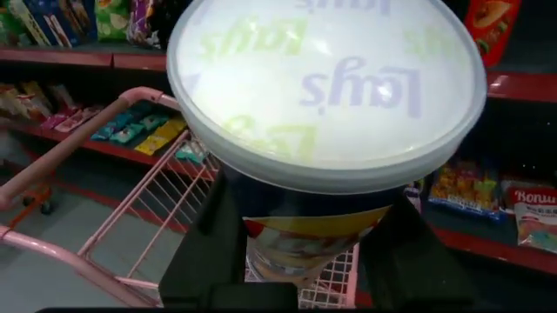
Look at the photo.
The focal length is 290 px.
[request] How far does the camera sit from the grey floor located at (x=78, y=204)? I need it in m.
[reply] About 1.79 meters
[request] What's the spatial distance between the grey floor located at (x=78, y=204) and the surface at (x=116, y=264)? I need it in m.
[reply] About 0.60 meters
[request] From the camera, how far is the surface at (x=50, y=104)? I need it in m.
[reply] About 1.55 meters
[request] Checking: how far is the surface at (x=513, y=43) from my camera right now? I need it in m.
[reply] About 0.52 meters
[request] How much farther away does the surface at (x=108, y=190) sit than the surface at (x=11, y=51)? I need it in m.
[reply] About 0.67 meters
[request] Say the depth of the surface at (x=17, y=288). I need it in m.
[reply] About 1.47 meters
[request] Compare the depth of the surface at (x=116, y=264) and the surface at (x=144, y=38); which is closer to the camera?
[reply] The surface at (x=144, y=38)
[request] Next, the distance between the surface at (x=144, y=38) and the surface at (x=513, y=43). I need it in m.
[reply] About 0.85 meters
